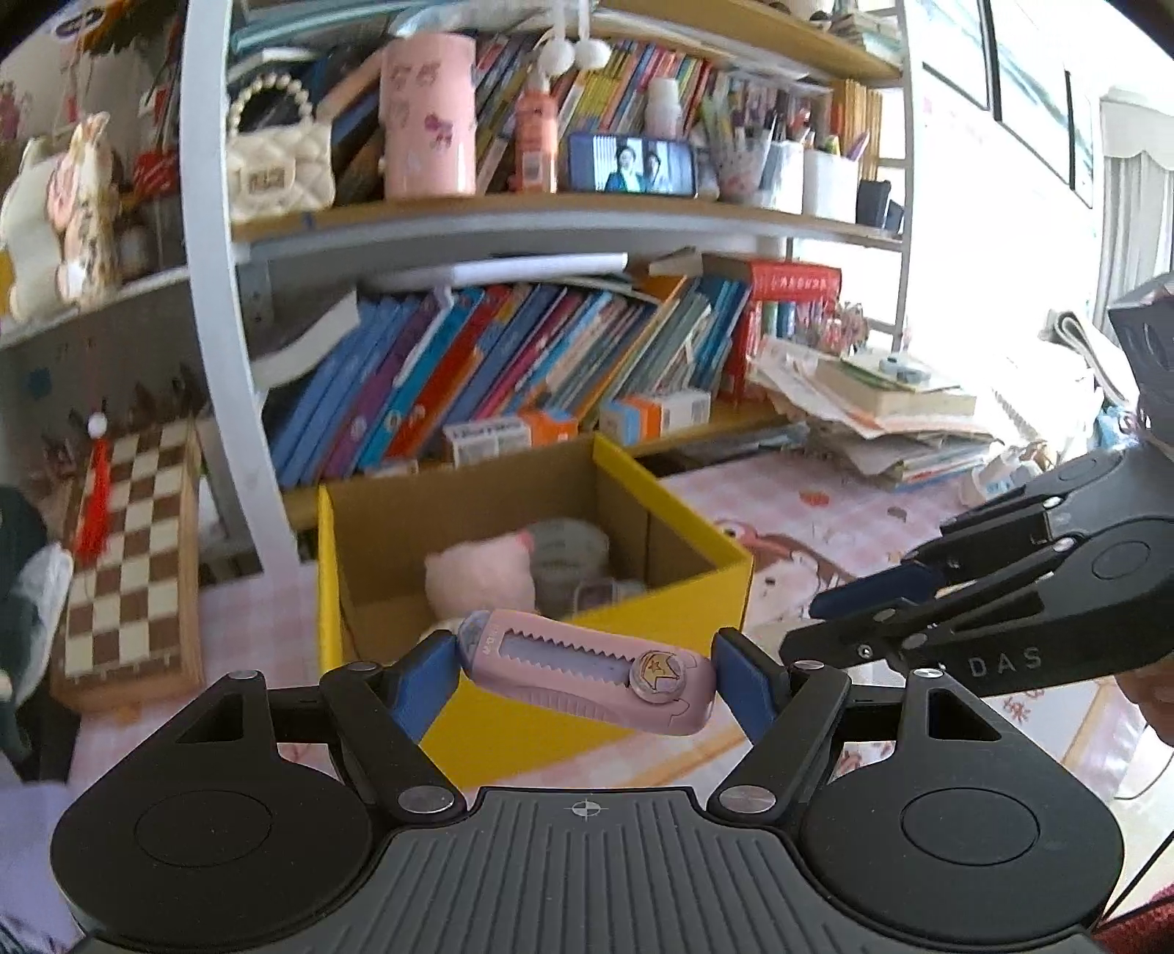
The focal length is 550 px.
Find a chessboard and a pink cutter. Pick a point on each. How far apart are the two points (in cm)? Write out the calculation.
Chessboard: at (133, 551), depth ≈ 34.1 cm
Pink cutter: at (588, 672), depth ≈ 13.8 cm
Offset across the image ≈ 38.3 cm
Depth offset = 34.1 - 13.8 = 20.3 cm
Total distance = √(offset across the image² + depth offset²) = √(38.3² + 20.3²) = 43.3 cm
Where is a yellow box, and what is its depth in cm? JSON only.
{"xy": [538, 737], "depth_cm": 29.1}
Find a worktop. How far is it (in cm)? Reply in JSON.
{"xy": [798, 509], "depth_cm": 58.5}
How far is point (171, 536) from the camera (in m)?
0.360
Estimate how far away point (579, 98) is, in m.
0.489
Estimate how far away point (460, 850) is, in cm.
4.9
